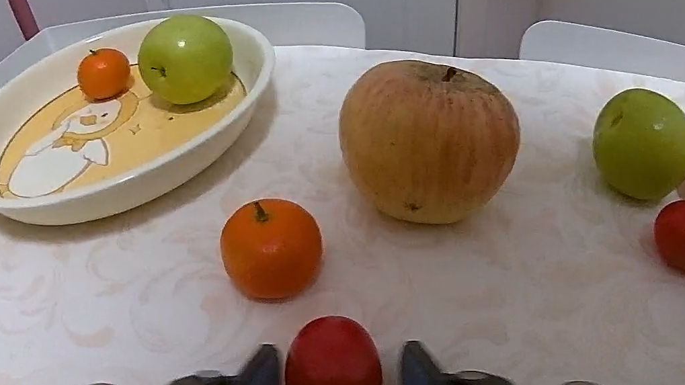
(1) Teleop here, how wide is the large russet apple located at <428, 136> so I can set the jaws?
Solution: 0.069 m
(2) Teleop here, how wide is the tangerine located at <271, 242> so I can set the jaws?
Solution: 0.037 m
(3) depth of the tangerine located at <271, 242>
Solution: 0.175 m
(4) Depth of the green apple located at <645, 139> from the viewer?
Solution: 0.191 m
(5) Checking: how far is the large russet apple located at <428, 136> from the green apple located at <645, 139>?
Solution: 0.107 m
